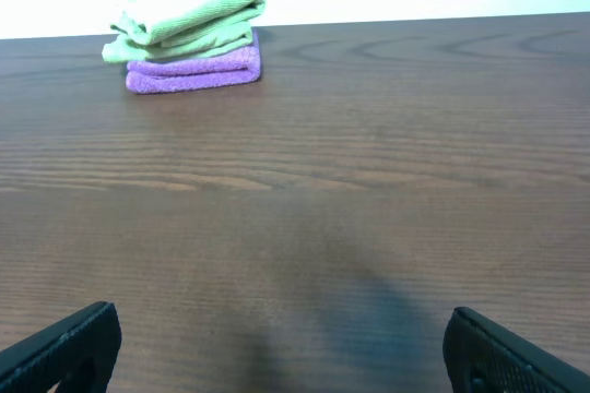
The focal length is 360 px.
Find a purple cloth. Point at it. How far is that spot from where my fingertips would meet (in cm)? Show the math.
Where the fingertips would meet: at (275, 322), depth ~ 9.5 cm
Purple cloth: at (231, 69), depth ~ 40.4 cm
Ahead = object depth - fingertip depth = 40.4 - 9.5 = 30.9 cm
Right of the fingertips ~ -5.4 cm
Down from the fingertips ~ -18.0 cm
Total distance = sqrt(ahead**2 + right**2 + down**2) = sqrt(30.9**2 + (-5.4)**2 + (-18.0)**2) = 36.2 cm
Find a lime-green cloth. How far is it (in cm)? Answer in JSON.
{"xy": [175, 28], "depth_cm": 37.3}
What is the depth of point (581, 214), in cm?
24.7
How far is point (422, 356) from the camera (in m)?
0.188
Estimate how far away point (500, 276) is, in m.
0.218
